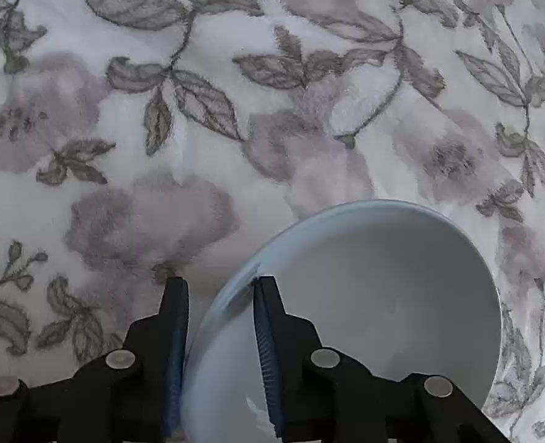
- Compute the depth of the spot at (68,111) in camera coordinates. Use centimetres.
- The camera is 14.5 cm from the spot at (68,111).
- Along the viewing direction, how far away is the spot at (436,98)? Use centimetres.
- The camera is 18.0 cm from the spot at (436,98).
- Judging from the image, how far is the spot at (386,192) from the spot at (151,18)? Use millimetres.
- Best guess: 138 mm.
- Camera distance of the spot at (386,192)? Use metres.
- Approximately 0.169 m.
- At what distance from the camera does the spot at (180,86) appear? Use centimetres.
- I'd estimate 15.5 cm.
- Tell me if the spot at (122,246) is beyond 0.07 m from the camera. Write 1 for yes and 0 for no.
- 1
